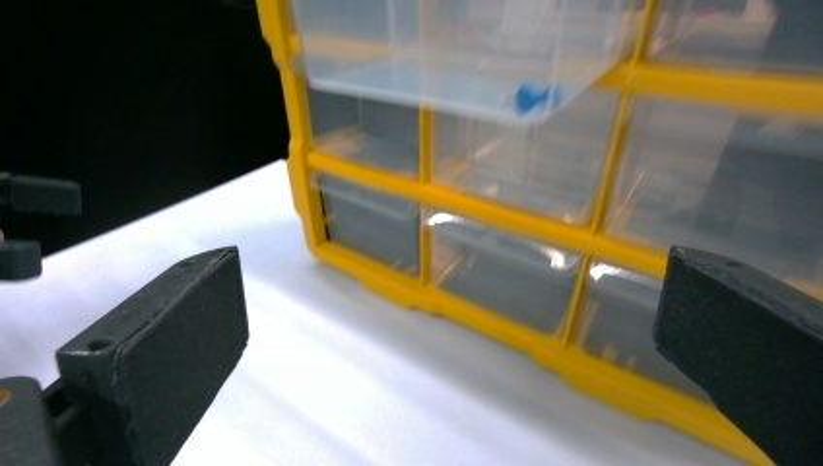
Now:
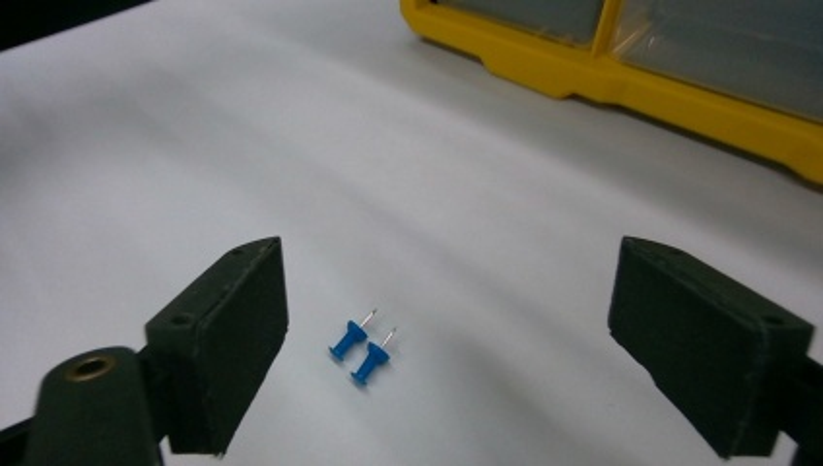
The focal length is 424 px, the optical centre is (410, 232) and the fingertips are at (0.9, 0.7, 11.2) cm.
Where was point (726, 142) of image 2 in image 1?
[500, 341]
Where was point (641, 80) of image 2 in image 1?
[450, 303]
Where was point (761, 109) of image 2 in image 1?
[512, 323]
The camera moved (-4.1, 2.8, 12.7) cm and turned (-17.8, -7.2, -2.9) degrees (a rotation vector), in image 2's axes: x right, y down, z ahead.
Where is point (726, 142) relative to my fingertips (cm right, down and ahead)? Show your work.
Same point in image 1: (500, 341)
Lens distortion: small
With the camera's turn undone = (500, 341) rotated by (17.8, 7.2, 2.9) degrees = (552, 214)
Shift in x = 552 − 726 = -174 px
Pixels from centre = 552 − 410 = 142 px
Depth = (focal length × move right − pixels from centre × move ahead) ÷ shift = (424 × (-4.1) − 142 × 12.7) ÷ (-174) = (-1738.4 − 1803.4) ÷ (-174) = -3541.8 ÷ (-174) = 20.4 cm
Right of the camera ≈ 15.4 cm
Down from the camera ≈ -4.4 cm
From the fingertips = (right, down, depth) − fingertips = (15.4, -4.4, 20.4) − (0.9, 0.7, 11.2) = (14.5, -5.1, 9.2) cm
Would the fingertips close on that exact spot? no
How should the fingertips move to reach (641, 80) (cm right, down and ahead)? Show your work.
Same point in image 1: (450, 303)
Lens distortion: small
With the camera's turn undone = (450, 303) rotated by (17.8, 7.2, 2.9) degrees = (504, 174)
Shift in x = 504 − 641 = -137 px
Pixels from centre = 504 − 410 = 94 px
Depth = (focal length × move right − pixels from centre × move ahead) ÷ shift = (424 × (-4.1) − 94 × 12.7) ÷ (-137) = (-1738.4 − 1193.8) ÷ (-137) = -2932.2 ÷ (-137) = 21.4 cm
Right of the camera ≈ 11.8 cm
Down from the camera ≈ -7.8 cm
From the fingertips = (right, down, depth) − fingertips = (11.8, -7.8, 21.4) − (0.9, 0.7, 11.2) = (10.9, -8.5, 10.2) cm
Would the fingertips close on that exact spot? no
